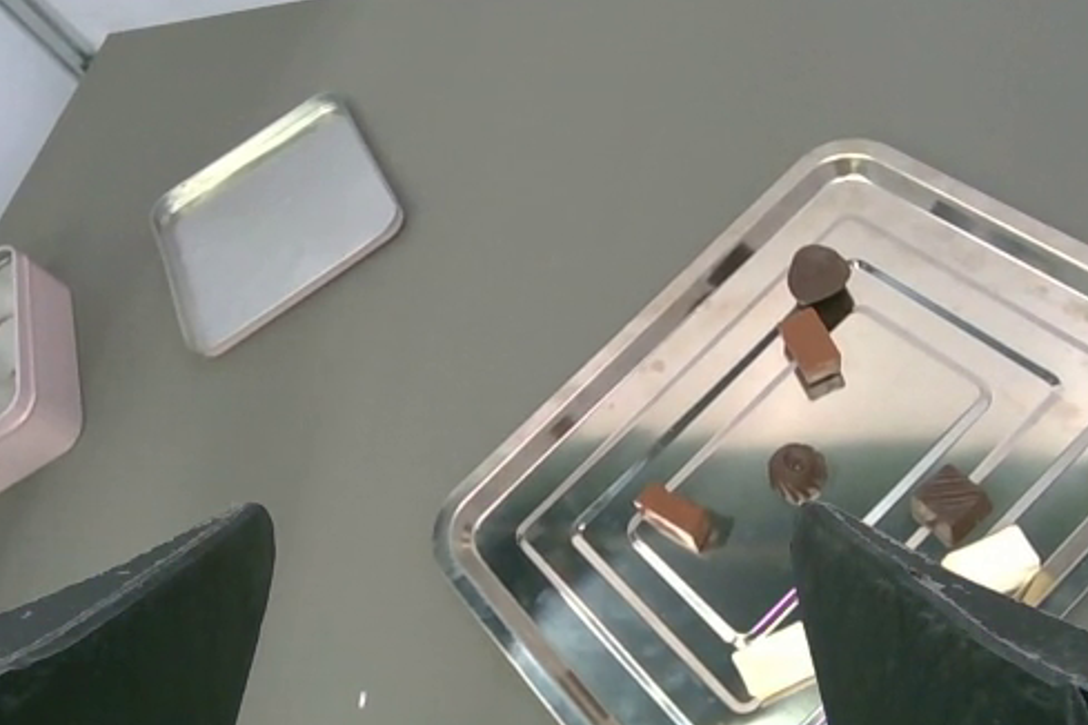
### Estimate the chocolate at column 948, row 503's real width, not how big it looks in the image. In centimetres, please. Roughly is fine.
That'd be about 3 centimetres.

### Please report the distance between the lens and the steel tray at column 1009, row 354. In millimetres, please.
The camera is 428 millimetres from the steel tray at column 1009, row 354.

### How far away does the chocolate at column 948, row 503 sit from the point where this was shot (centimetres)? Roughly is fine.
The depth is 39 centimetres.

